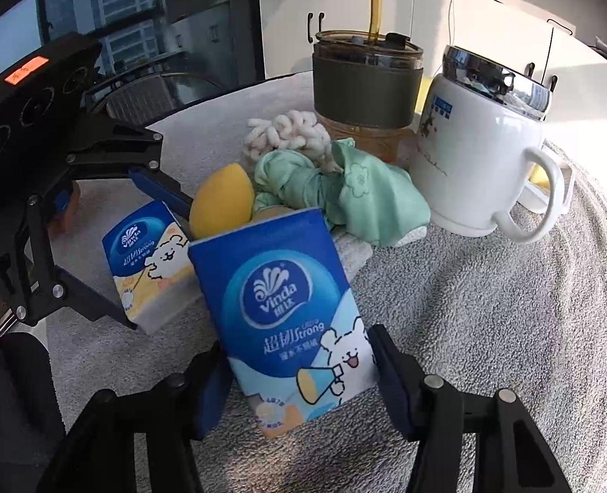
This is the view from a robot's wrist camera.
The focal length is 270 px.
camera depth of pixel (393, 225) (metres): 0.114
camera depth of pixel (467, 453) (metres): 0.078
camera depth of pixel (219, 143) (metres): 0.260
